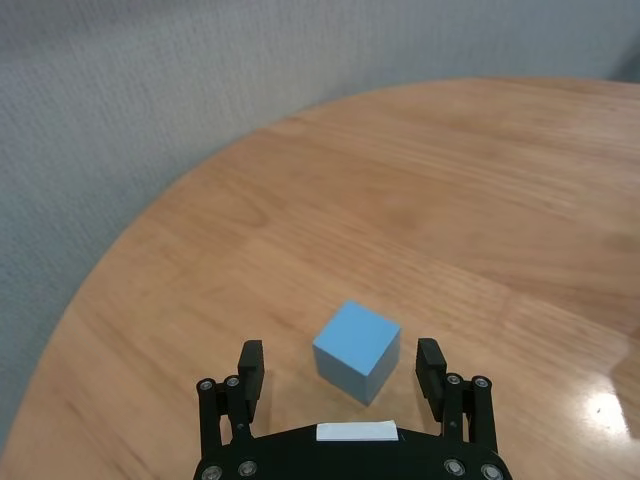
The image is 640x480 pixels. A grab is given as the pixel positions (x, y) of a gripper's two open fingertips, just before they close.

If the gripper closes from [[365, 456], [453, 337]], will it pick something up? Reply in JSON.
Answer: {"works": false, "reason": "slips"}

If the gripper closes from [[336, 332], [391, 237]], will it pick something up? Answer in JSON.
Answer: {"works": false, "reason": "finger_hits_object"}

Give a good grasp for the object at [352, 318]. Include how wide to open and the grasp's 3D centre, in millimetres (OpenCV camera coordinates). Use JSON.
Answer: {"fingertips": [[315, 422], [393, 308]], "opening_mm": 73, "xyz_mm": [21, 57, 194]}

